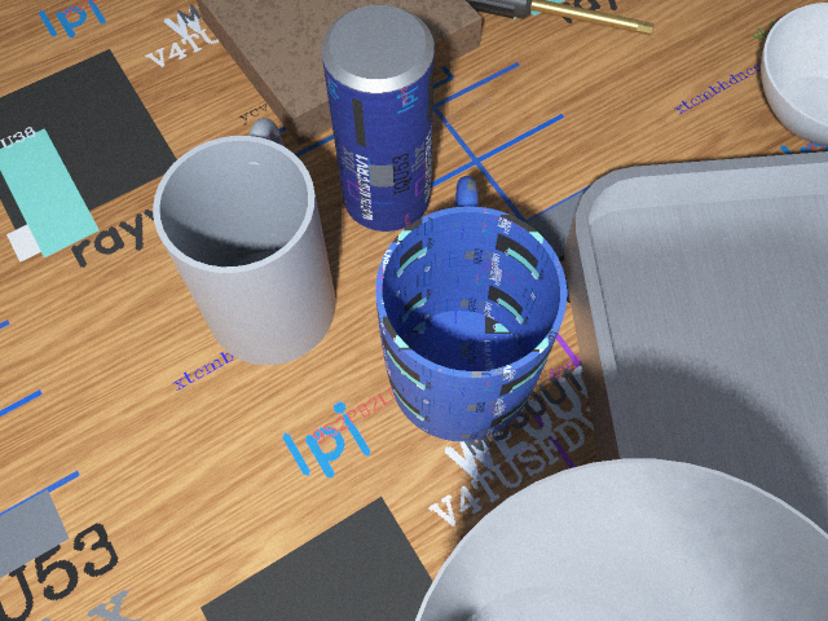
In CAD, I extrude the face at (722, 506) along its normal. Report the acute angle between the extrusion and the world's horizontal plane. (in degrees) about 1 deg
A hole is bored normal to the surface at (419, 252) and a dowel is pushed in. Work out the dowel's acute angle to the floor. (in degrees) about 1 deg
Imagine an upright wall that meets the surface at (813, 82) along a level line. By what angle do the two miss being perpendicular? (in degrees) about 3 deg
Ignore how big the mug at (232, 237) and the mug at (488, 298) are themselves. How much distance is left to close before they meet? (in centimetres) about 3.6 centimetres
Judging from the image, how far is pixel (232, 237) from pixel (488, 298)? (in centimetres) about 14.5 centimetres
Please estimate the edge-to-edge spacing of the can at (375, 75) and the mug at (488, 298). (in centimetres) about 2.6 centimetres
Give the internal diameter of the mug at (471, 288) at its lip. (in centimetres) about 7.8 centimetres
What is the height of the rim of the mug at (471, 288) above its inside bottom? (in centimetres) about 10.1 centimetres
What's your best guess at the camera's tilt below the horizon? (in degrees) about 65 deg
